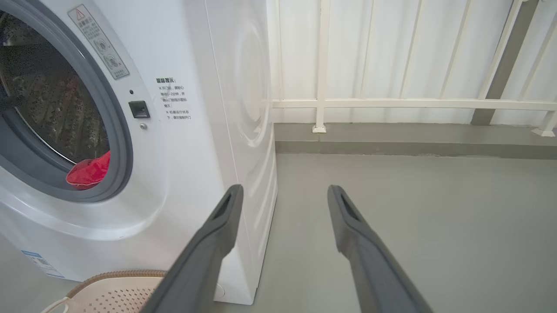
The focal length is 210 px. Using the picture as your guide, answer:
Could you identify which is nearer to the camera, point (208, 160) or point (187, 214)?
point (208, 160)

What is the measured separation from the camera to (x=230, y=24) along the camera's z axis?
0.299 meters

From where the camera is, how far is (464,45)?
3.383 ft

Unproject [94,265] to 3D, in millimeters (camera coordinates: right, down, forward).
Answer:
(-426, 214, 483)

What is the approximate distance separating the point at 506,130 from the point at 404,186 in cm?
83.5

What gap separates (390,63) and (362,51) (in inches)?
6.38

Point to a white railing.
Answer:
(391, 103)

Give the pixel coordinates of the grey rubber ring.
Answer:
[121,165]

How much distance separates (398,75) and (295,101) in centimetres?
57.4

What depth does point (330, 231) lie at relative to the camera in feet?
2.308

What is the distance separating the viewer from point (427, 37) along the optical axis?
1.021 m

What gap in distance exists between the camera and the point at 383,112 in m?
1.276

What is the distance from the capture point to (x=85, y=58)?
0.808 feet

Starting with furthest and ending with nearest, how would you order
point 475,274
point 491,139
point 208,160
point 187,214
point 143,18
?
point 491,139, point 475,274, point 187,214, point 208,160, point 143,18

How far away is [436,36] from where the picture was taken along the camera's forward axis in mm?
1013

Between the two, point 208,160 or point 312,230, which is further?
point 312,230

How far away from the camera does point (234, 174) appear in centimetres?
34.3

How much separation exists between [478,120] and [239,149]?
152.7 cm

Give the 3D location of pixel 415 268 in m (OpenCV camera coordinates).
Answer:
(0.377, 0.259, 0.571)
